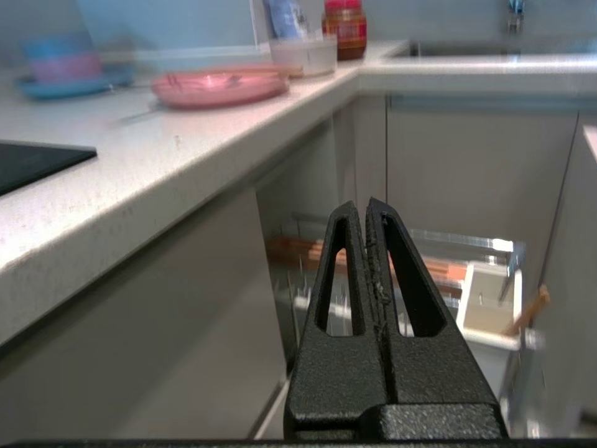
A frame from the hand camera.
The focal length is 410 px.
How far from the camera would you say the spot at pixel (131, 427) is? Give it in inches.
It's about 14.2 in away.
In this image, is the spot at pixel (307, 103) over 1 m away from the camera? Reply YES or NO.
NO
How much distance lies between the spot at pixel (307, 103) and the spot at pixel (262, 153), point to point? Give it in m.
They're about 0.132 m apart.
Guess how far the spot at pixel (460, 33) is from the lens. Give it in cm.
Somewhere near 115.9 cm.
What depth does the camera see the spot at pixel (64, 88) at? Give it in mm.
699 mm or so.
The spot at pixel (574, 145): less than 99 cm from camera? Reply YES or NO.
YES
